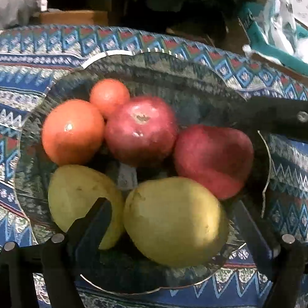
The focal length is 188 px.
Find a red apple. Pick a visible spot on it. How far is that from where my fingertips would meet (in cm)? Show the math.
Where the fingertips would meet: pixel (171, 198), depth ≈ 13.1 cm
Red apple: pixel (141, 129), depth ≈ 14.9 cm
Ahead = object depth - fingertip depth = 14.9 - 13.1 = 1.8 cm
Right of the fingertips ≈ -2.4 cm
Down from the fingertips ≈ -5.0 cm
Straight-line distance = √(ahead² + right² + down²) = √(1.8² + (-2.4)² + (-5.0)²) = 5.8 cm
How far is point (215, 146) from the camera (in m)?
0.141
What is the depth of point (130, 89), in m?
0.225
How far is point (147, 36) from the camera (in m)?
0.250
